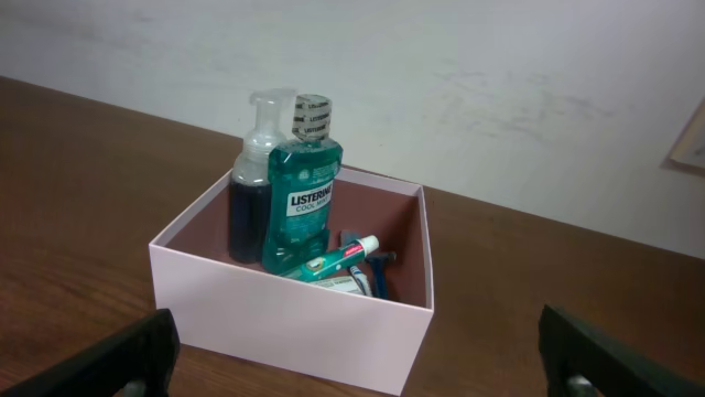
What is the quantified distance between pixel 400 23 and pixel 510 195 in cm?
32.9

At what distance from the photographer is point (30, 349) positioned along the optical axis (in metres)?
0.255

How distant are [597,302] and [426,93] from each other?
14.35 inches

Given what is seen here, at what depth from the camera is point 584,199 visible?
0.571m

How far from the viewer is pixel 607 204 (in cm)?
56.6

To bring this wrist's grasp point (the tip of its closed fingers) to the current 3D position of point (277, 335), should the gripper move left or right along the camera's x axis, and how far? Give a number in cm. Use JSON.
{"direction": "left", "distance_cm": 5.1}

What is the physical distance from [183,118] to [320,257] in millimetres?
487

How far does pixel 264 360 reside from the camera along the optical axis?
271 mm

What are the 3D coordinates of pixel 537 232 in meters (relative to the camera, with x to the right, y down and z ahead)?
(0.289, 0.054, 0.548)

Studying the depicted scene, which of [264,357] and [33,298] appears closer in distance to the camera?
[264,357]

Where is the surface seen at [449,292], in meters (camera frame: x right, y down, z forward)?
(0.110, 0.104, 0.389)

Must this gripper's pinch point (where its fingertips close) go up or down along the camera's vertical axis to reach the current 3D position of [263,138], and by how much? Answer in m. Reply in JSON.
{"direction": "up", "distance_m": 0.089}

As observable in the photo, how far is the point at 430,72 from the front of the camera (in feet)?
1.796

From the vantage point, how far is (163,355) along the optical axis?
3.47 inches

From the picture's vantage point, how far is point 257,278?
230 mm

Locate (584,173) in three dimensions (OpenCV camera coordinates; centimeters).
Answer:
(36.7, -3.7, 55.4)

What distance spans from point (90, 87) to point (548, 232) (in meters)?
0.885

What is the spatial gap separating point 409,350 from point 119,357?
0.203 metres

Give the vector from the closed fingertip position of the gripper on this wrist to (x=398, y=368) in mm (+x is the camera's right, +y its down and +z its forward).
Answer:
(35, 87, 159)

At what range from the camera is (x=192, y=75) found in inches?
25.42

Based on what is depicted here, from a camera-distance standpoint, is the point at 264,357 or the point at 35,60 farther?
the point at 35,60

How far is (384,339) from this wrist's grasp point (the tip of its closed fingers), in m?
0.159

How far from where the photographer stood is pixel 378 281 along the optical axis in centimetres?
37.6

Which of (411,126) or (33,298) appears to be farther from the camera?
(411,126)

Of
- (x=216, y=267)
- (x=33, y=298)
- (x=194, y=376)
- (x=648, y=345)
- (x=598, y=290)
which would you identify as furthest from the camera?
(x=598, y=290)

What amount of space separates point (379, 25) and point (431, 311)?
45.5cm

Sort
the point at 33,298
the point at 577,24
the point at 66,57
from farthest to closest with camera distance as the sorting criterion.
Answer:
the point at 66,57, the point at 577,24, the point at 33,298
